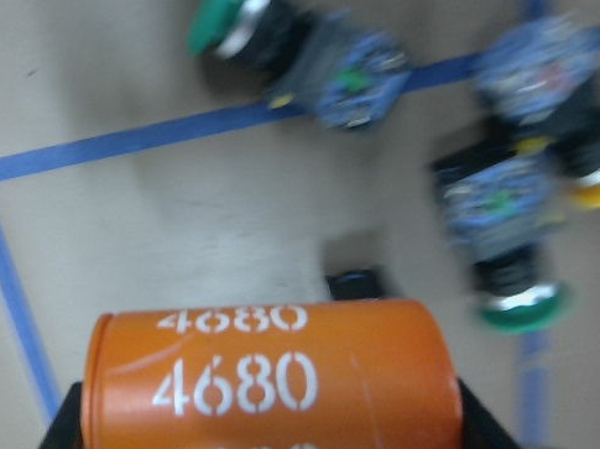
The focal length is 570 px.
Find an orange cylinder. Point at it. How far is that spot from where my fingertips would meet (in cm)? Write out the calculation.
Where the fingertips would meet: pixel (261, 395), depth ≈ 16.0 cm
Orange cylinder: pixel (325, 392), depth ≈ 11.3 cm
Forward = object depth − fingertip depth = 11.3 − 16.0 = -4.7 cm
Right of the fingertips ≈ 0.9 cm
Down from the fingertips ≈ -1.8 cm
Total distance = √(forward² + right² + down²) = √((-4.7)² + 0.9² + (-1.8)²) = 5.1 cm
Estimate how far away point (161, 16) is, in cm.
27.4
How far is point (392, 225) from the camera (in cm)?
30.5
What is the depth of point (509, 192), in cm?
26.0
